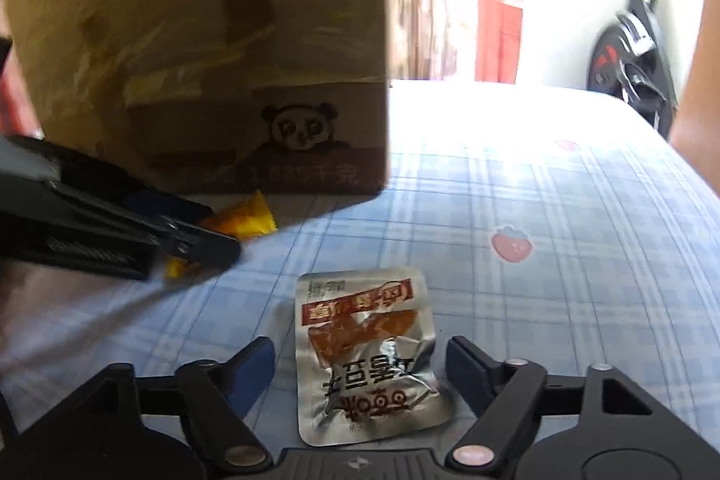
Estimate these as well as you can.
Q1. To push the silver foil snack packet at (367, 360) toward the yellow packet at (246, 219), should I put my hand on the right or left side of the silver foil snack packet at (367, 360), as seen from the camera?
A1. Right

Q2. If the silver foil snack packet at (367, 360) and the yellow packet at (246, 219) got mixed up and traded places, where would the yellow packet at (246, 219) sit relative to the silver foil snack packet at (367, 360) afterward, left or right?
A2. Right

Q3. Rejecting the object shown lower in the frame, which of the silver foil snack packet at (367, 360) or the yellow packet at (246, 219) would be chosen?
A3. The yellow packet

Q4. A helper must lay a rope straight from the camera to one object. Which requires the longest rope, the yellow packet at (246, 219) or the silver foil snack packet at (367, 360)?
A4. The yellow packet

